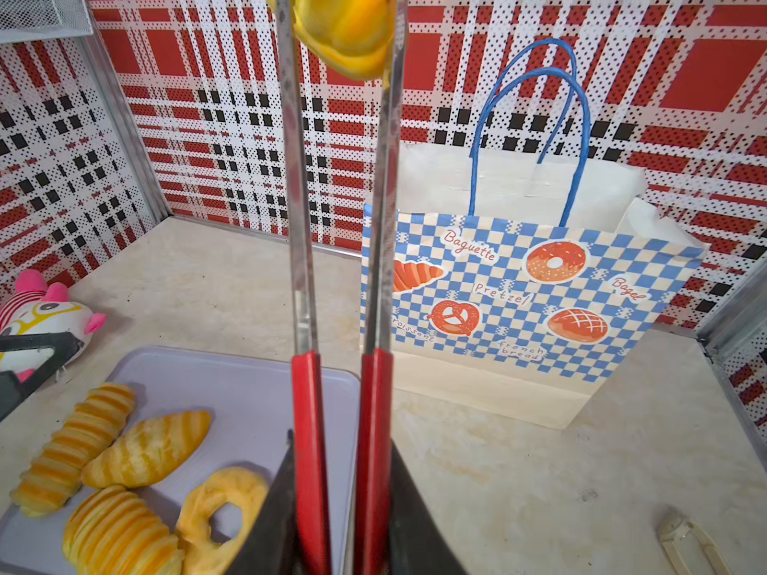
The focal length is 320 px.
Does the striped croissant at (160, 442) come after or before the image centre in a left-to-right scan?
before
Which vertical rule-of-thirds line is the striped croissant nearer to: left or right?
left
